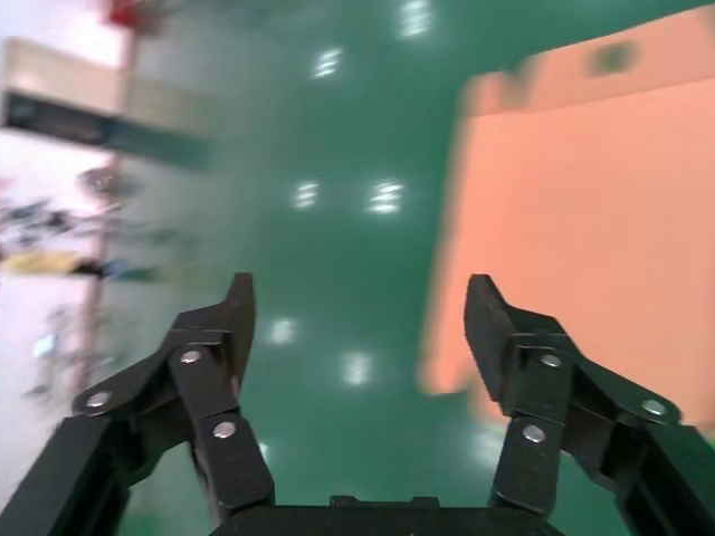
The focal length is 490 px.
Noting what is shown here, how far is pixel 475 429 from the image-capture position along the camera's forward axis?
17.78 inches

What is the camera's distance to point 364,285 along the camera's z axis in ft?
1.971

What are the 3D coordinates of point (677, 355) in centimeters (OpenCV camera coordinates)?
(20.3, 5.6, 31.7)

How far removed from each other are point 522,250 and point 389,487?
30.0cm

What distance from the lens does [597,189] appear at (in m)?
0.365

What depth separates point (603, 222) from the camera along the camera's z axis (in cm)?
35.9

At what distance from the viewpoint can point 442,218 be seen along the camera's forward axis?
20.20 inches

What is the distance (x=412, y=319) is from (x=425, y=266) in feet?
0.195

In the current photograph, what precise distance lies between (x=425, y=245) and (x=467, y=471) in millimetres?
229

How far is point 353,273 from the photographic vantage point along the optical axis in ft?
2.032

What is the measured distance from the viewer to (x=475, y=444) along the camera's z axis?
1.476 ft

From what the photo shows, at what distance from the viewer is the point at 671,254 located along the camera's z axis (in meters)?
0.323

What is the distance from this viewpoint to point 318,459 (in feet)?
2.078

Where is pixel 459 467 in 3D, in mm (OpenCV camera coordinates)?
(96, 189, 463)

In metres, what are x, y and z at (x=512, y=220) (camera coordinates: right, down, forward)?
(0.131, -0.040, 0.420)
